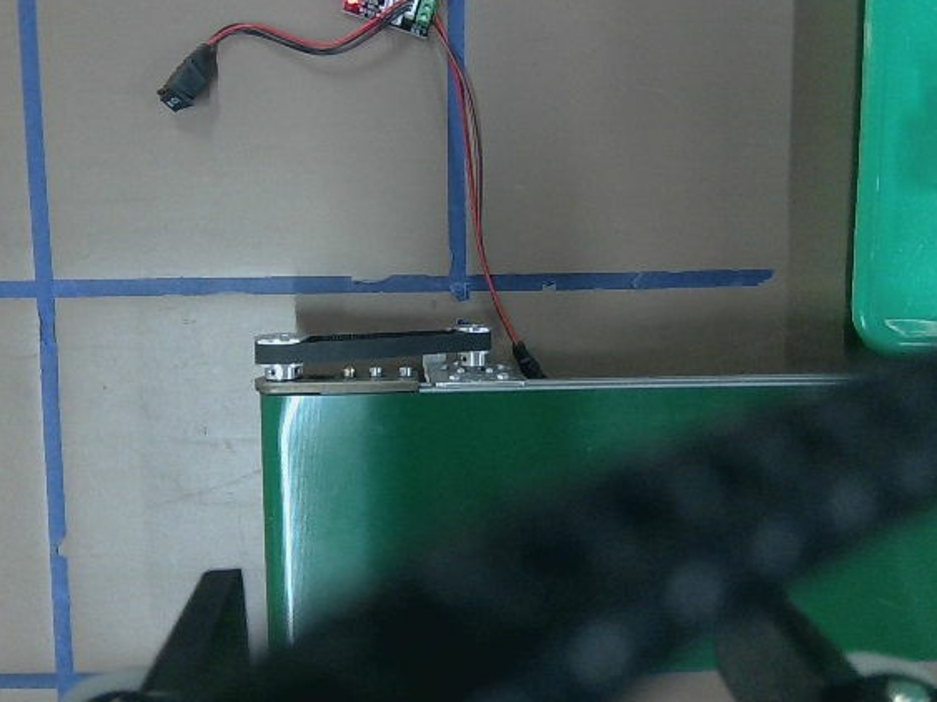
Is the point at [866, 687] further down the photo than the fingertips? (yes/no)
Yes.
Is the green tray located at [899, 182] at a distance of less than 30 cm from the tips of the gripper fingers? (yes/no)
No.
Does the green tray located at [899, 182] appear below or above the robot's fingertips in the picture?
Above.
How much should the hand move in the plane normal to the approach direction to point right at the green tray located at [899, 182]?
Right 27.0 cm / up 9.6 cm.
